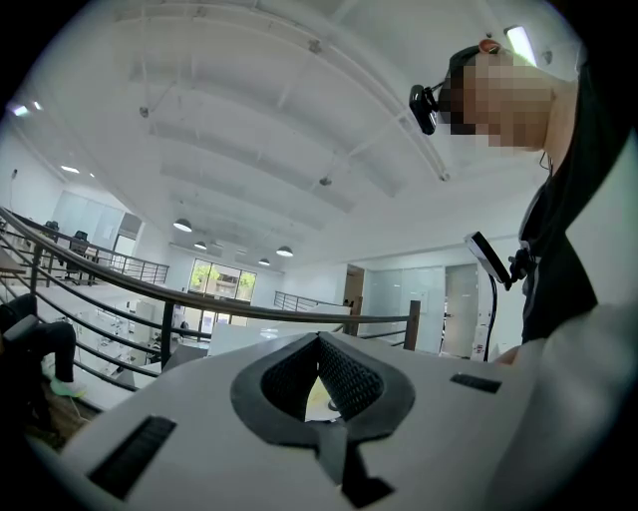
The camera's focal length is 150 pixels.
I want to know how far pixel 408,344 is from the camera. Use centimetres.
209.8
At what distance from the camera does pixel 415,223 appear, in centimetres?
272.3
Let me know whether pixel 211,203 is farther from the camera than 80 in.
yes
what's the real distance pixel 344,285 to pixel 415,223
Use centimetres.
288.1
